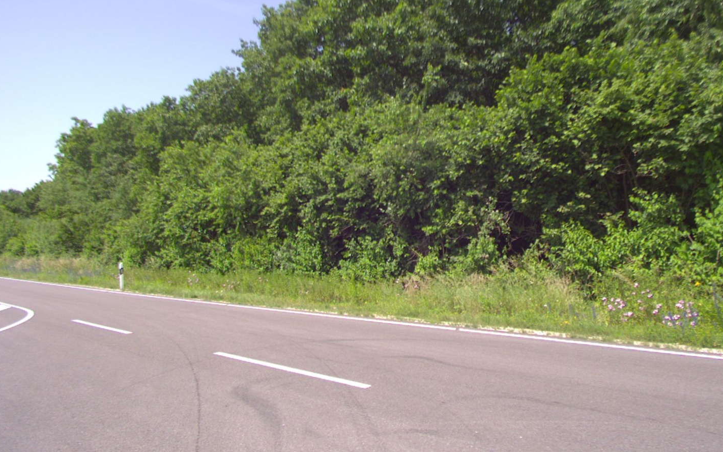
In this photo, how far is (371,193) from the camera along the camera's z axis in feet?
58.0

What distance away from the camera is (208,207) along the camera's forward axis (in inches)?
946

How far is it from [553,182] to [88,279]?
75.2 feet

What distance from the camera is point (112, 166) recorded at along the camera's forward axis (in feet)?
168

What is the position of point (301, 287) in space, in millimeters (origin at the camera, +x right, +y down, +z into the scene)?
(-1971, 1973, 16821)

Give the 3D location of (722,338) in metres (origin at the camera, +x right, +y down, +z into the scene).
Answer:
(5.51, 1.67, 7.49)

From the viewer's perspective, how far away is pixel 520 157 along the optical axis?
42.2ft

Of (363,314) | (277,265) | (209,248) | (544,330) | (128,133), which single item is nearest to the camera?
(544,330)

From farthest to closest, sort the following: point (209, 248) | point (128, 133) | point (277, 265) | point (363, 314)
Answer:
1. point (128, 133)
2. point (209, 248)
3. point (277, 265)
4. point (363, 314)

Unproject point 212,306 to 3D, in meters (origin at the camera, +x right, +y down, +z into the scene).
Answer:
(-4.10, 2.17, 14.16)

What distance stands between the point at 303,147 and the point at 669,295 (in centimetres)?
1666

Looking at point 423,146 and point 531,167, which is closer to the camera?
point 531,167

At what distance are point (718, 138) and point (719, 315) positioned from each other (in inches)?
166

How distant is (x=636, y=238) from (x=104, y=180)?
50.0 m

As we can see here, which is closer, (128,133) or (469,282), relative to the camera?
(469,282)

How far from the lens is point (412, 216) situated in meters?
17.3

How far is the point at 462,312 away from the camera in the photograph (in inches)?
484

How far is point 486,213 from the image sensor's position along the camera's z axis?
14.9 m

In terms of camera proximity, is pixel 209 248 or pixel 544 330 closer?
pixel 544 330

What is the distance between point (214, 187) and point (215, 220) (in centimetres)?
154

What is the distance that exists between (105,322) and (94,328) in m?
1.03

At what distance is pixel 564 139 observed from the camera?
1253 centimetres

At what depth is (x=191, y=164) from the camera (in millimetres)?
26854
